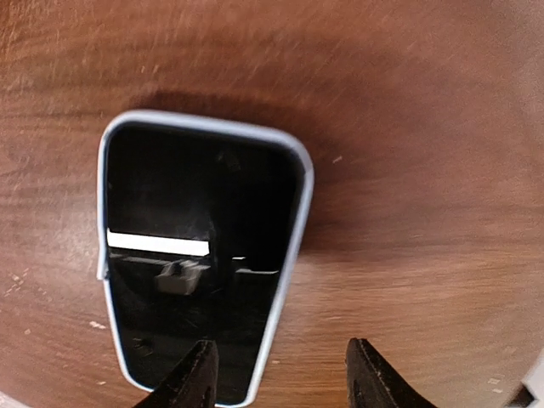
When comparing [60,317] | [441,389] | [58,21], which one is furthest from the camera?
[441,389]

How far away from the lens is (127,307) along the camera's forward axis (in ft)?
0.37

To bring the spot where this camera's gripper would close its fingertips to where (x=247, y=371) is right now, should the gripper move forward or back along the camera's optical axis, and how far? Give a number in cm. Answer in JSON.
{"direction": "forward", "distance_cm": 3.6}

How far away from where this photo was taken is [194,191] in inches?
3.80

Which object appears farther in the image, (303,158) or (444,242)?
(444,242)

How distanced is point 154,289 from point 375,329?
0.11 m

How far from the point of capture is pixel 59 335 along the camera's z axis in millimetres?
135

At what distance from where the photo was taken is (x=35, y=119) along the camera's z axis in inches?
3.68

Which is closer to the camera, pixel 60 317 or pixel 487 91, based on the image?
pixel 487 91

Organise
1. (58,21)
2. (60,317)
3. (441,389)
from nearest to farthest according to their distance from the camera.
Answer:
(58,21)
(60,317)
(441,389)

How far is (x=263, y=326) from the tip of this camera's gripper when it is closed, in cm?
2.7

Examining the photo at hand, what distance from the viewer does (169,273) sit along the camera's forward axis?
10.7 cm

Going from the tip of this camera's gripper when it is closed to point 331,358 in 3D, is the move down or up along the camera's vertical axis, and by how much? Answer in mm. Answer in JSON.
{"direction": "down", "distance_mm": 30}

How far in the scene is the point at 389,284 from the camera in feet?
0.41

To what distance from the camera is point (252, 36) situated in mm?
89

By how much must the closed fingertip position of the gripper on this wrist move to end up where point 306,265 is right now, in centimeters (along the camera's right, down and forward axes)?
(1.1, -2.8, 2.6)

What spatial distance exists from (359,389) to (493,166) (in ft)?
0.36

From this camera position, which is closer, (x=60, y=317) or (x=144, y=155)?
(x=144, y=155)

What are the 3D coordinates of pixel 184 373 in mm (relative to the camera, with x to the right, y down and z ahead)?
(-26, 49, 69)

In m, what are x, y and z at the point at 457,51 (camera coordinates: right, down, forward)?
(0.074, -0.061, 0.090)

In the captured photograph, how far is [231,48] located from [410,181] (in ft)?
0.28

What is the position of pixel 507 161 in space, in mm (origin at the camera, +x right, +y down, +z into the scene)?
(109, -20, 105)

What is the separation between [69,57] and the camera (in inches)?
3.40

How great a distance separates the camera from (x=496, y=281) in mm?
128

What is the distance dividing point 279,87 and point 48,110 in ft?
0.33

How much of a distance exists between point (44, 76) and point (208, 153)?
0.09m

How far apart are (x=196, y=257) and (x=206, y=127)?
48 mm
